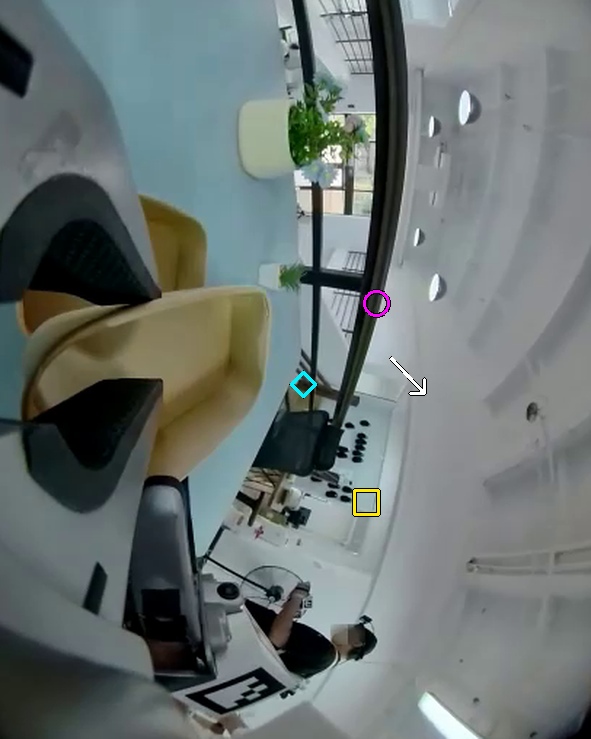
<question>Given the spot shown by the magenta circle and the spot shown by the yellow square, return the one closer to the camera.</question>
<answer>That would be the spot shown by the magenta circle.</answer>
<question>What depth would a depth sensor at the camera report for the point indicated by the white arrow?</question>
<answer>That's 3.71m.</answer>
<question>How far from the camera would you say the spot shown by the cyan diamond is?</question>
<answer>That's 3.90m.</answer>
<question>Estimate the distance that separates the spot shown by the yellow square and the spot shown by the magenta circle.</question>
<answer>It's about 4.81m.</answer>
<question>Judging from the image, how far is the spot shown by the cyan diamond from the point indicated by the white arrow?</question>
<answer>About 2.17m apart.</answer>
